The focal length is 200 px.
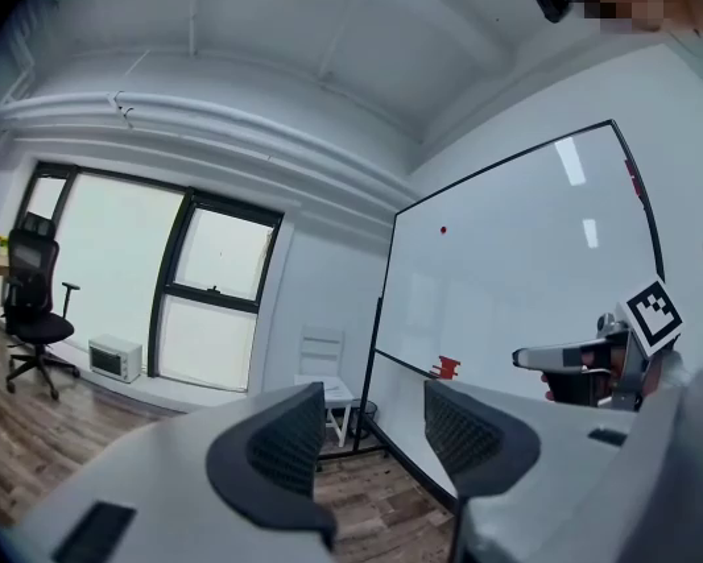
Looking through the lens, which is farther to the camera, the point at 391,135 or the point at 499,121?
the point at 391,135

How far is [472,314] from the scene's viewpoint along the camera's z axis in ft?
2.09

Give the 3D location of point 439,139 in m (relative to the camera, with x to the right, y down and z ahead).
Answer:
(0.943, -1.617, 1.832)

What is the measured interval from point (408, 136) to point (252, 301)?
2.50 m

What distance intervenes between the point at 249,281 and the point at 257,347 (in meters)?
0.60

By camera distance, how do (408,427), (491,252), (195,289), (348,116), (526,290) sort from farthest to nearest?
(348,116) → (195,289) → (408,427) → (491,252) → (526,290)

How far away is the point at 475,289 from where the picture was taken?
64.8 cm

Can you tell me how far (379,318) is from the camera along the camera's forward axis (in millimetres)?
1215

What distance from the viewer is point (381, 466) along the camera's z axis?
1.07 meters

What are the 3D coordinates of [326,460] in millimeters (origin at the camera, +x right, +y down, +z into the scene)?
(-207, 1222, 1090)

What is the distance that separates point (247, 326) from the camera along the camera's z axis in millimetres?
1699

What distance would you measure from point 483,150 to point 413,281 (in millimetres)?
1101

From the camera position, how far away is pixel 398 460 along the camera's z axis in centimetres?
109.7

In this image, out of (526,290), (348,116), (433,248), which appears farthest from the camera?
(348,116)

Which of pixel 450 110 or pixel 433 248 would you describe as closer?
pixel 433 248

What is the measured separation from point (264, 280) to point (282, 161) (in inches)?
38.72

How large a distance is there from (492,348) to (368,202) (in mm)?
1612

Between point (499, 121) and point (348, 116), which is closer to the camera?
point (499, 121)

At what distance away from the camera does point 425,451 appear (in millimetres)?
959

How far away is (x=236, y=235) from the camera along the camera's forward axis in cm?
171.5

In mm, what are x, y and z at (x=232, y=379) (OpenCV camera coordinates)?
(-1111, 881, 1619)

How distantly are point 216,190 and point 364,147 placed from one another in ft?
4.74

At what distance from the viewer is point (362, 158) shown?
1305 millimetres
